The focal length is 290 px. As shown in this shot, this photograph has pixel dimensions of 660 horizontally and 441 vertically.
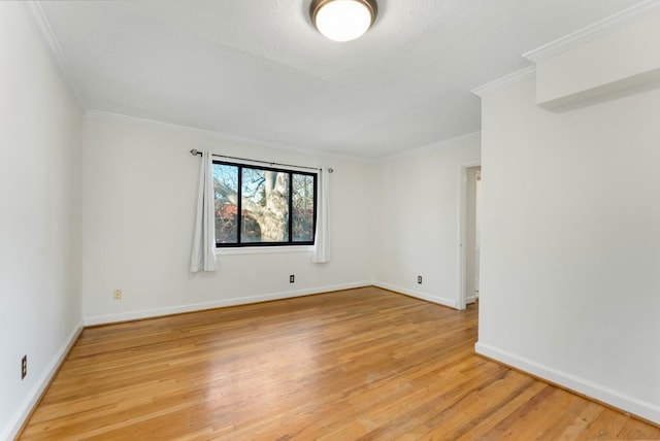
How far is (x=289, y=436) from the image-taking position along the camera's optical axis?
64.4 inches

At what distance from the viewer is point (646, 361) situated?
1814mm

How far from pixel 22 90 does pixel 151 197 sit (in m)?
2.03

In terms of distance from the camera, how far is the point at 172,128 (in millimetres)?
3684

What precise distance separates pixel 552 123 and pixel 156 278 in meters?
4.29

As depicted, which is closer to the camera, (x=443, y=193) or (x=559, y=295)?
(x=559, y=295)

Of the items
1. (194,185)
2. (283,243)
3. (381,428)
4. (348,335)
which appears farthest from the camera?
(283,243)

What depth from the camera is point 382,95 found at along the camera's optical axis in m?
2.78

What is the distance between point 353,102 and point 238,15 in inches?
56.7

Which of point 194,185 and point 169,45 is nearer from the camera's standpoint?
point 169,45

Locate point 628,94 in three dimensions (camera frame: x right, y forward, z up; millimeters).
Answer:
(1915, 1890, 810)

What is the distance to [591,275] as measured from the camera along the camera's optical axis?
6.67 feet

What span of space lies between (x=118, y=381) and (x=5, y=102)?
191 centimetres

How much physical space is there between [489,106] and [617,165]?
105 cm

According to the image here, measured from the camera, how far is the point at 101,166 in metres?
3.30

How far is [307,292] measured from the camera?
4.80 metres

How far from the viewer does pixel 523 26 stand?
1.80 meters

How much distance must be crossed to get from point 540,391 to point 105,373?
3.25 m

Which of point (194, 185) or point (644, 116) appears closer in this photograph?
point (644, 116)

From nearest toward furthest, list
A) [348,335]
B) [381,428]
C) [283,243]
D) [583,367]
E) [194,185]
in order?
[381,428]
[583,367]
[348,335]
[194,185]
[283,243]

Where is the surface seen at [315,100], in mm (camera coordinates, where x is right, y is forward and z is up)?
(-148, 2906, 1185)

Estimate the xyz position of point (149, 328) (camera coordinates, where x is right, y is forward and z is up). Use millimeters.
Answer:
(-1993, 3244, -1187)

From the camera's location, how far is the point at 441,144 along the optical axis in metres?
4.33
